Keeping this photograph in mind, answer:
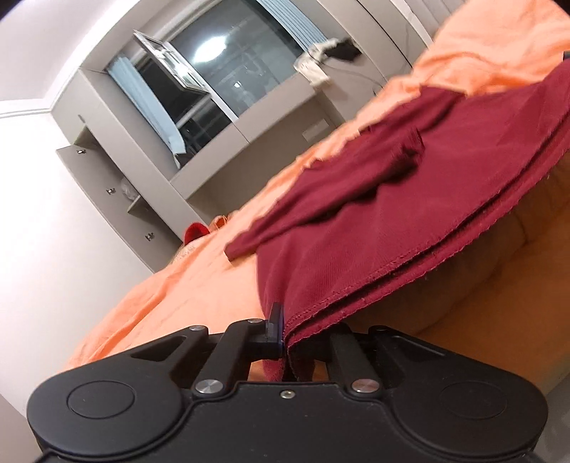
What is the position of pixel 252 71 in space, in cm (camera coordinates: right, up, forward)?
(-40.0, 182.5, 236.0)

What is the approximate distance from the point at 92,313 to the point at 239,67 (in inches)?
103.27

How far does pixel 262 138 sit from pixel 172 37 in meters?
1.608

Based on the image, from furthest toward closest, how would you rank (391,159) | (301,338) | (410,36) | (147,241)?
(147,241) → (410,36) → (391,159) → (301,338)

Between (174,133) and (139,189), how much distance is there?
23.49 inches

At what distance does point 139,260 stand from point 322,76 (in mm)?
1997

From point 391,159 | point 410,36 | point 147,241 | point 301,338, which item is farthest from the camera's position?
point 147,241

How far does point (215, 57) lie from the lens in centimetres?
225.7

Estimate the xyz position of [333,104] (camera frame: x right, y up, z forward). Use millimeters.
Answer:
(320, 1037, 1768)

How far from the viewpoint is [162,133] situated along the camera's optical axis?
7.026ft

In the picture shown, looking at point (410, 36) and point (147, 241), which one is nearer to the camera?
point (410, 36)

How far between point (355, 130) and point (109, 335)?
82.9 cm

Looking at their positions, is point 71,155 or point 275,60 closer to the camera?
point 71,155

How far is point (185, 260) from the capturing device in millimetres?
681

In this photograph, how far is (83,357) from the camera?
46.9 cm

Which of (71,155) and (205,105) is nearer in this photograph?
(71,155)

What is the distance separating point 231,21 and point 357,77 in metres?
1.701

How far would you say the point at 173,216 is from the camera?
6.792ft

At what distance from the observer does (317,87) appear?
169.1cm

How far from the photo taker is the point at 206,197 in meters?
2.385

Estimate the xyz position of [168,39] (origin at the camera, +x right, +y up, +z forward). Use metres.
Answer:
(-1.293, 2.177, 1.969)

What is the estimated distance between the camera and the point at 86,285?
4.552 feet

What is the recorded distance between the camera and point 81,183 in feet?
5.602
